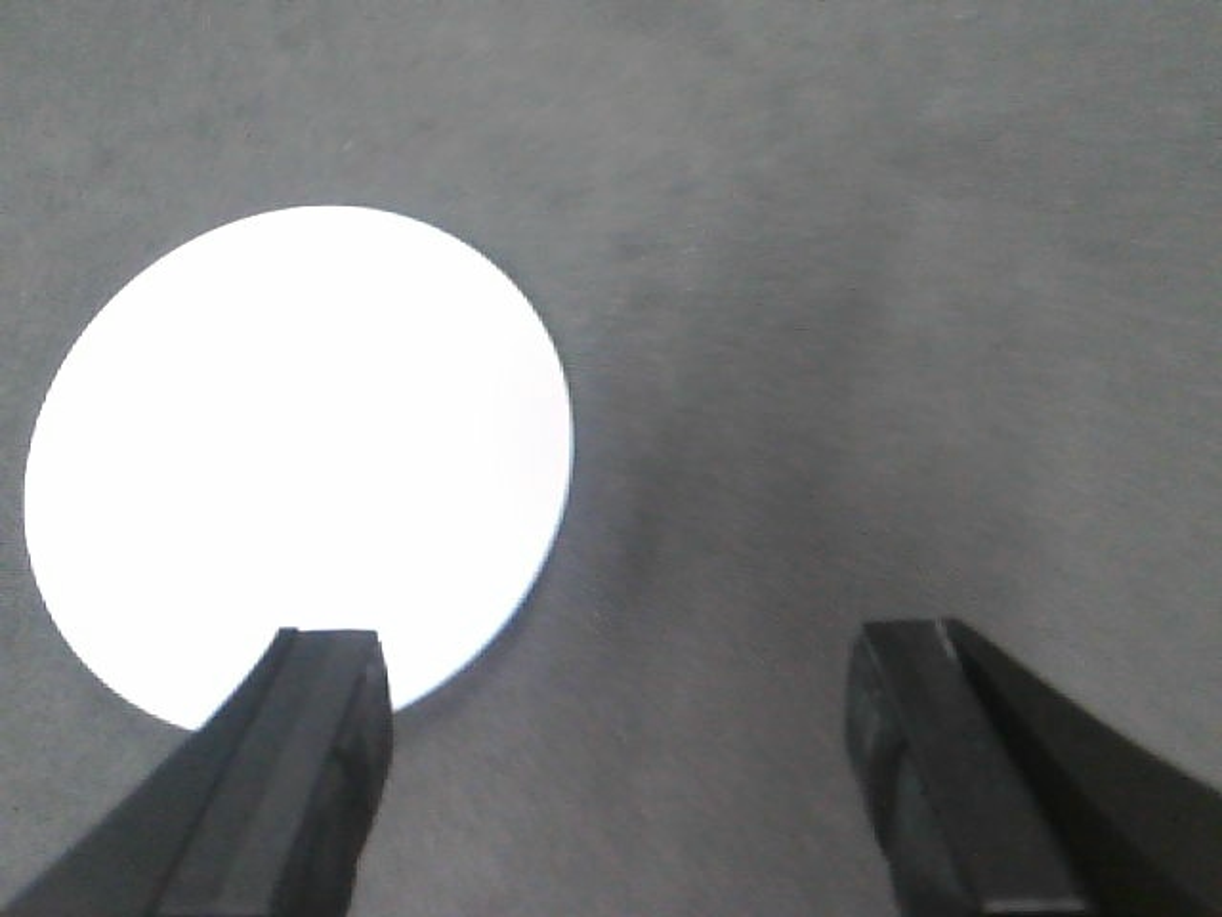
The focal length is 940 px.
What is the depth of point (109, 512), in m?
0.33
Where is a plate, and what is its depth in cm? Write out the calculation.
Location: (296, 461)
Endpoints: (24, 490), (572, 435)
Size in pixels = √((572 - 24)² + (490 - 435)²) = 551 px
Physical size ≈ 19.0 cm
Distance = focal length × physical size / size in pixels = 940 × 19.0 / 551 = 32.4 cm
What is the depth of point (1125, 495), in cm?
32.2
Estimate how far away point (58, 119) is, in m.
0.39
